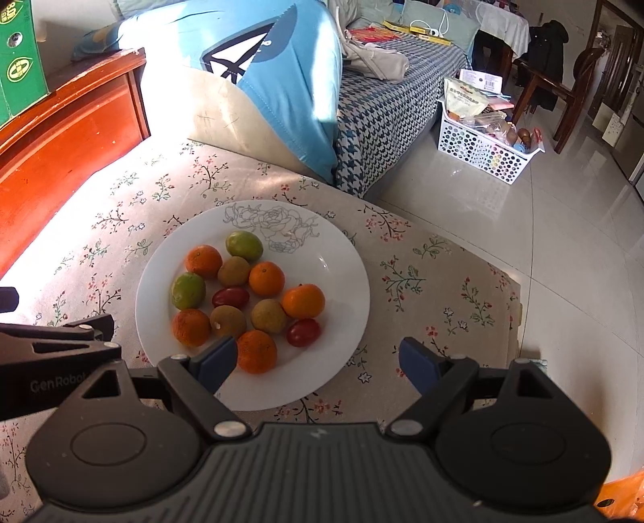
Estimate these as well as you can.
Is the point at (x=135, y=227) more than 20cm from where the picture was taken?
yes

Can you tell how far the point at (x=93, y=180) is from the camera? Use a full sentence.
Relative to the camera, the point at (x=93, y=180) sits at a depth of 33.9cm.

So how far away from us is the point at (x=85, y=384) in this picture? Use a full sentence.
The camera is separated from the point at (x=85, y=384) by 6.1cm.

